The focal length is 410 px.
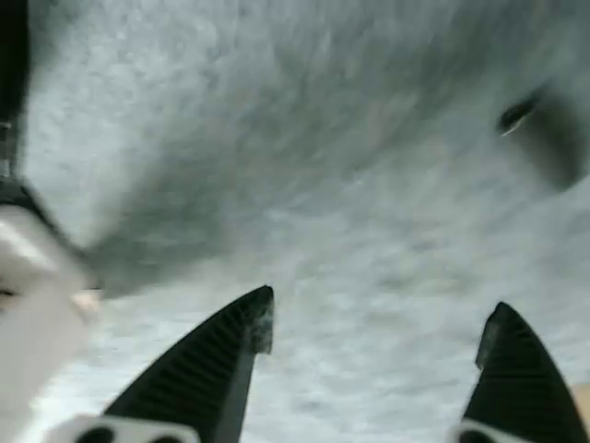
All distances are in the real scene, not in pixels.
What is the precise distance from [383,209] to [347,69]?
6.1cm

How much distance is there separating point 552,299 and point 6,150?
26.6 cm

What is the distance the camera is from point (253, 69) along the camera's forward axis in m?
0.16

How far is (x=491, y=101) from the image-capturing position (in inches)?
6.19

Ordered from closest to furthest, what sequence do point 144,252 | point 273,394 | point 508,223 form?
point 508,223 → point 144,252 → point 273,394

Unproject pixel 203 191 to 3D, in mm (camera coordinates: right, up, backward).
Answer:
(-48, 14, -194)

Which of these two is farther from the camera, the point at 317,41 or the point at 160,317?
the point at 160,317

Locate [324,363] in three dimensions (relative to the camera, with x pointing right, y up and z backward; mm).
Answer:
(11, -80, -235)

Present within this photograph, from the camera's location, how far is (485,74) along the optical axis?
153 millimetres

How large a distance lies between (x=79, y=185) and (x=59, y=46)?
0.06 m

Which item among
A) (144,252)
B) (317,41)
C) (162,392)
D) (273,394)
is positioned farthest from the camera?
(273,394)

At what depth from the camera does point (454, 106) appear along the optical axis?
16.0cm

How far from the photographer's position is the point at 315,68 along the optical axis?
0.16 metres

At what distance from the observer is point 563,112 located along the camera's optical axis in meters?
0.16

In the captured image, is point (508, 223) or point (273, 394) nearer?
point (508, 223)

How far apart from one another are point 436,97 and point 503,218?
2.40 inches

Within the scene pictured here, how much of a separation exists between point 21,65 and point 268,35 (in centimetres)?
10.9

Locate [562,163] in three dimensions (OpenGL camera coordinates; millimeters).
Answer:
(101, 23, -165)

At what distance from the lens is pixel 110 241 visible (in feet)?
0.71

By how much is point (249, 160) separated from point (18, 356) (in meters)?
0.14

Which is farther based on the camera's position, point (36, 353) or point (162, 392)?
point (36, 353)

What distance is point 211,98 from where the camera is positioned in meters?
0.17

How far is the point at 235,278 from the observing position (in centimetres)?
21.5
